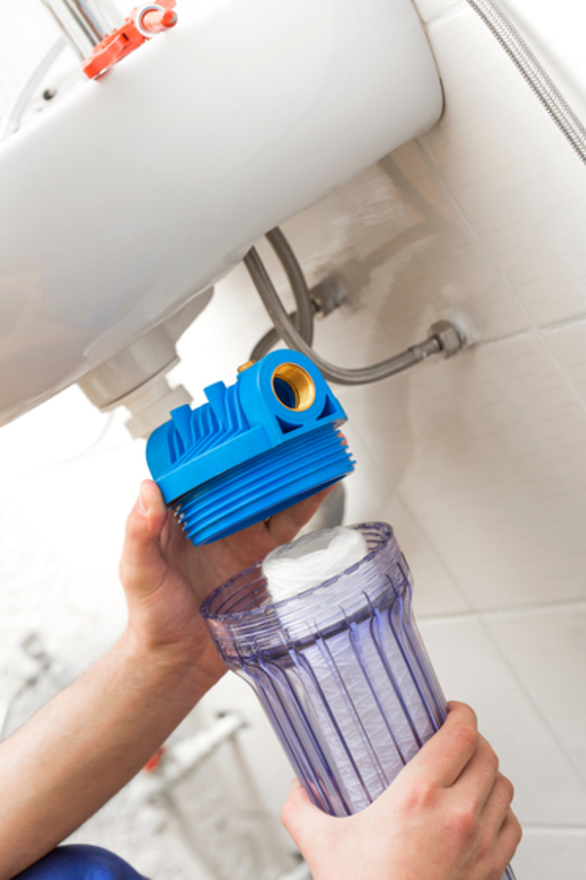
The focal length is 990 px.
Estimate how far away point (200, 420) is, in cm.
60.1
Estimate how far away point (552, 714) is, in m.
0.82
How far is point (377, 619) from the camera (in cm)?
57.1
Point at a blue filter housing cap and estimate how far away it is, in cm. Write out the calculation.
Location: (250, 447)
Endpoints: (165, 502), (333, 395)
Apparent size = √((333 − 165)² + (502 − 395)²) = 199 px
Real size ≈ 11.5 cm
Distance = focal length × real size / apparent size = 990 × 11.5 / 199 = 57.2 cm
